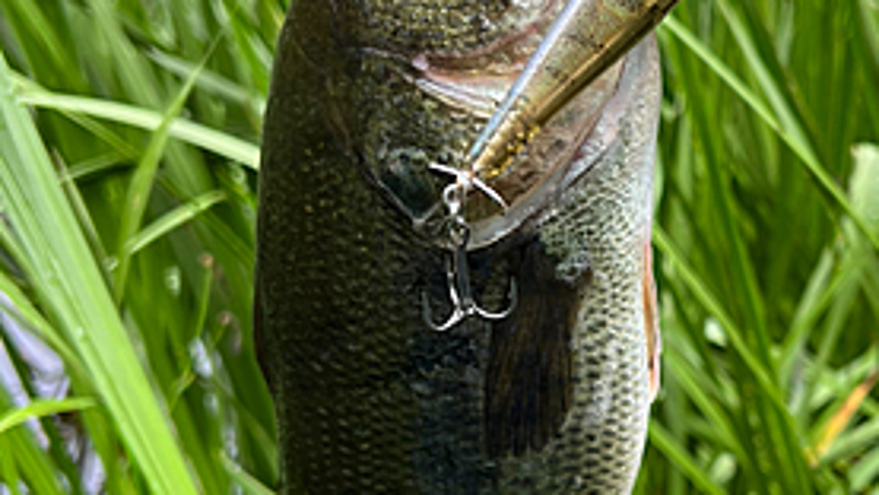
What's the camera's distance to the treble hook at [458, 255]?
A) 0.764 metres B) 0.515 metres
B
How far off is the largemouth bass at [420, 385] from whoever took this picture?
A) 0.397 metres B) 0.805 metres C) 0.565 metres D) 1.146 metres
C
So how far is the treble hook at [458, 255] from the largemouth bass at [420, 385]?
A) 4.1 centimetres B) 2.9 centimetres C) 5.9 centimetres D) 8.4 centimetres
C
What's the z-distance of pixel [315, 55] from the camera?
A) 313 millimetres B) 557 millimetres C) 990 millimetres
B
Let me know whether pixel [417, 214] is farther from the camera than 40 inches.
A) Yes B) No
B
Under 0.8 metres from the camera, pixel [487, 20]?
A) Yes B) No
A
